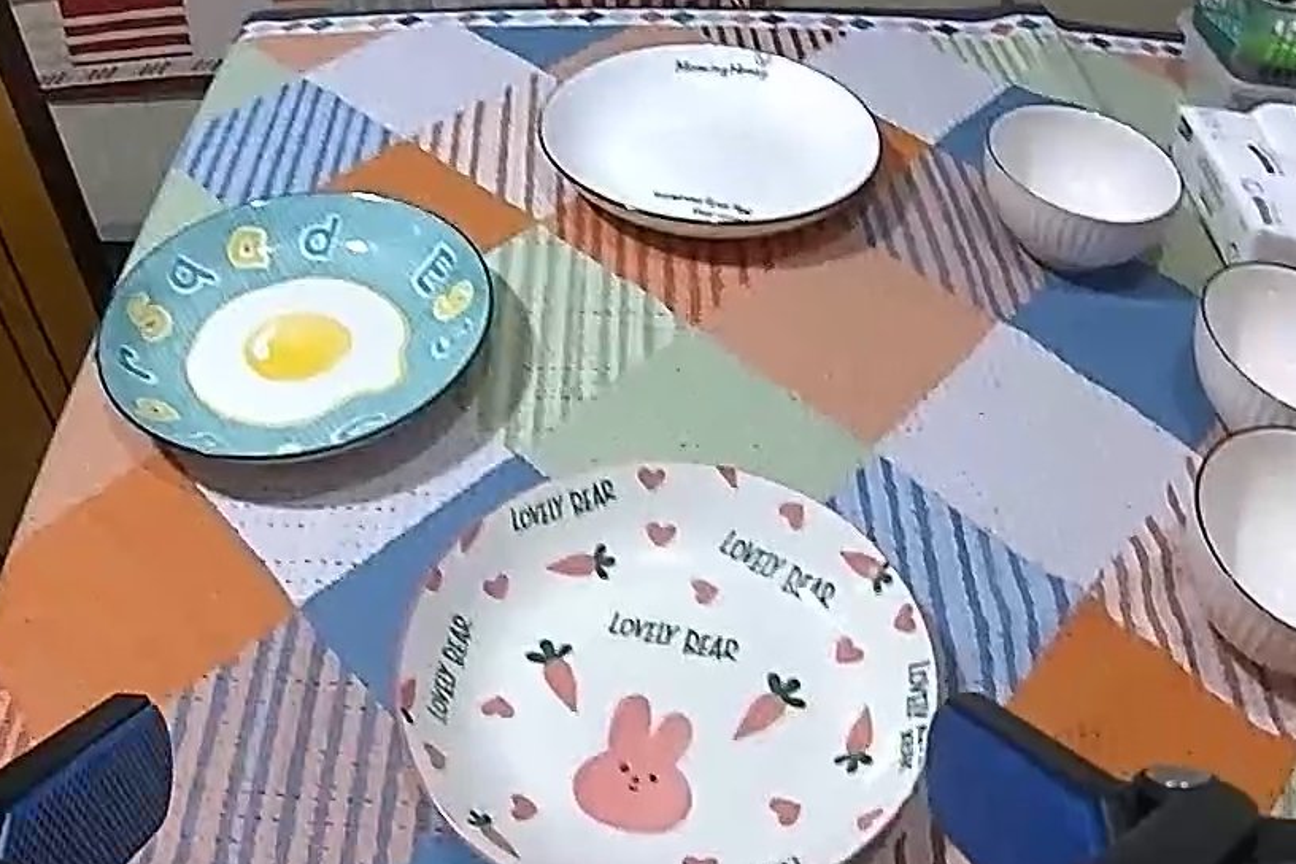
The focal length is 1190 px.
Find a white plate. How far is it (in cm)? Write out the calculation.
Pixel: (693, 138)
Edges: (540, 128), (881, 147)
Apparent span = sqrt((881 - 540)^2 + (147 - 128)^2) = 342 px
Physical span ≈ 20.0 cm
Distance from the camera = focal length * physical span / apparent span = 1190 * 20.0 / 342 = 69.6 cm
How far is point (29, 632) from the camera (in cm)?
47.2
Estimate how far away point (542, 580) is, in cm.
47.4
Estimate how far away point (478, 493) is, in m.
0.524
